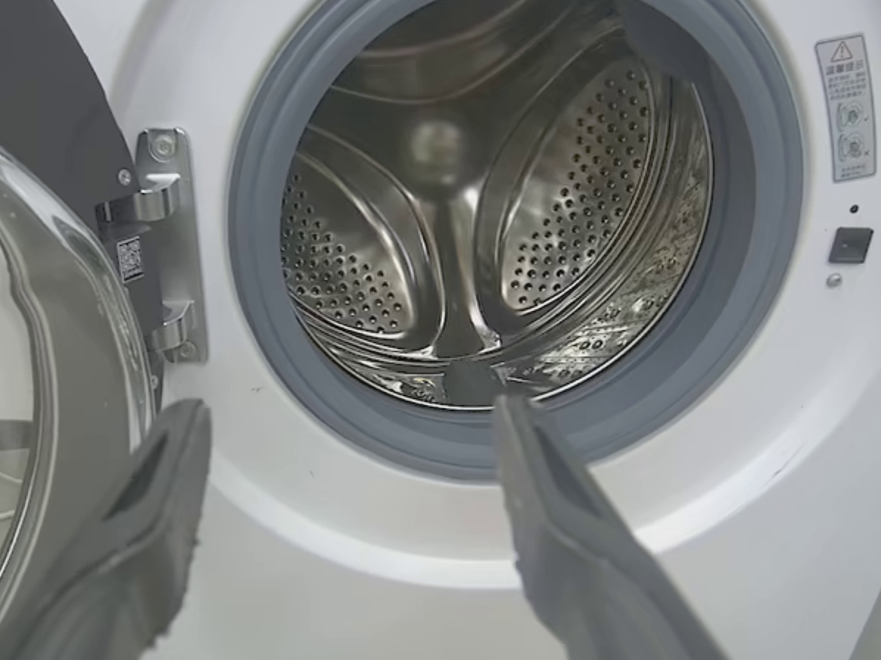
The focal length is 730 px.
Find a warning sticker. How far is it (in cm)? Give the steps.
Position in the image: (839, 52)
Opposite edges: (839, 36), (858, 177)
Size in pixels = sqrt((858 - 839)**2 + (177 - 36)**2) = 142 px
Actual size ~ 8.1 cm
Depth = focal length * actual size / size in pixels = 730 * 8.1 / 142 = 41.6 cm
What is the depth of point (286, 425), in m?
0.49
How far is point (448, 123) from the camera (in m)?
0.77
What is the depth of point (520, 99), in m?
0.76
